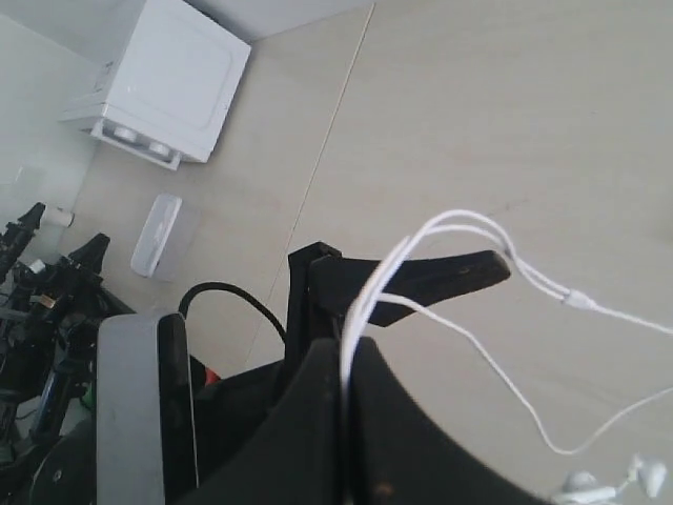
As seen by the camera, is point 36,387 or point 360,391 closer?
point 360,391

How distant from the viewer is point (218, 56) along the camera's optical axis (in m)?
1.158

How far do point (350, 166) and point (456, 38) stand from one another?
0.783ft

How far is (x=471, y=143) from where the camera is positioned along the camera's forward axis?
653mm

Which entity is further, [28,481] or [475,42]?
[28,481]

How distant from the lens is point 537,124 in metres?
0.592

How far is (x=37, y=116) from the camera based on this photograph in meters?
1.864

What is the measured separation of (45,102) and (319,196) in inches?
58.69

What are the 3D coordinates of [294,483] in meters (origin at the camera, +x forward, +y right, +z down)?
(0.065, -0.005, 0.031)

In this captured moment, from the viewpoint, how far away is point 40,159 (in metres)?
1.896

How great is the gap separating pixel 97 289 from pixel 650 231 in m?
1.372

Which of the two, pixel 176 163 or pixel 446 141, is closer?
pixel 446 141

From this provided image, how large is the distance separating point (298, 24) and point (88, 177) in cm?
119.7

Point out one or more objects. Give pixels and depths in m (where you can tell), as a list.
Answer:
- cable (452,225)
- white box (169,95): 1.105 m

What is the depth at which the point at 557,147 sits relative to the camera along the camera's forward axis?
22.25 inches

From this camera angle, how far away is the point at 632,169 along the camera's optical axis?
0.500 m

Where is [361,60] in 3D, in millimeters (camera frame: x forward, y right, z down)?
(886, 46, -292)

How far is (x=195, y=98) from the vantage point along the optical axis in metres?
1.140
